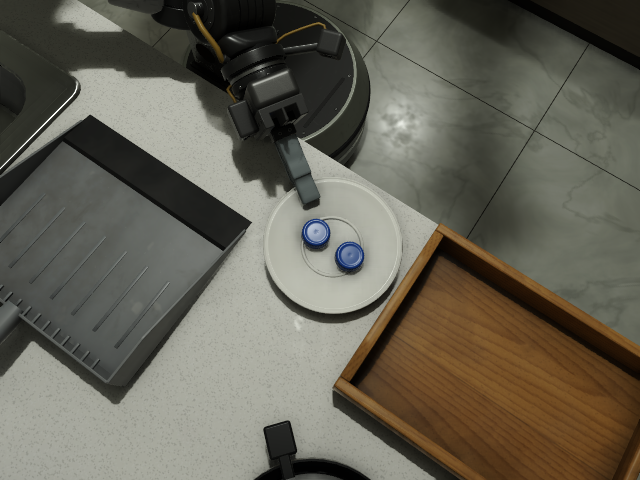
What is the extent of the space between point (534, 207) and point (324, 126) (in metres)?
0.704

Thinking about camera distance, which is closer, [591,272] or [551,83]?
[591,272]

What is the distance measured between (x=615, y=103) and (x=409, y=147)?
0.708 metres

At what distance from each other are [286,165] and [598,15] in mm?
1567

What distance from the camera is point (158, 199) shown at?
0.589m

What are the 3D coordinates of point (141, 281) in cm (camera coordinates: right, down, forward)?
(-19.1, 4.4, 56.2)

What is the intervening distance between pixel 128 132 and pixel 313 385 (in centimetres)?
36.4

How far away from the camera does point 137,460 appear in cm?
50.8

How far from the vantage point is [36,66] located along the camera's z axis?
64.8 cm

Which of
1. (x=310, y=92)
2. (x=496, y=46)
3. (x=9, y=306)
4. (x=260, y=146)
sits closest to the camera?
(x=9, y=306)

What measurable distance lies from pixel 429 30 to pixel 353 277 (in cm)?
149.3

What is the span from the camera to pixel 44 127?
621mm

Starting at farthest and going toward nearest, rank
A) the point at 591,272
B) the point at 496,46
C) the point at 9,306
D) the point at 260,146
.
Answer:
the point at 496,46
the point at 591,272
the point at 260,146
the point at 9,306

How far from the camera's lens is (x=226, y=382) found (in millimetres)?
534

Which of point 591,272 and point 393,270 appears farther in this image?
point 591,272

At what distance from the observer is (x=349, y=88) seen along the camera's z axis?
1.420 metres

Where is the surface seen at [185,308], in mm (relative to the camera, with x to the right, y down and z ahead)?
(-142, 72, 555)

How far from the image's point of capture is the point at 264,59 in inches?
20.64

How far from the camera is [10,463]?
0.505 meters

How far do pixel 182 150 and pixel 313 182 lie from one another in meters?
0.170

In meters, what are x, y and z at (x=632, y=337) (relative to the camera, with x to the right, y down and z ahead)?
(0.876, 0.273, 1.473)

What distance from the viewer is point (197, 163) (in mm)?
613
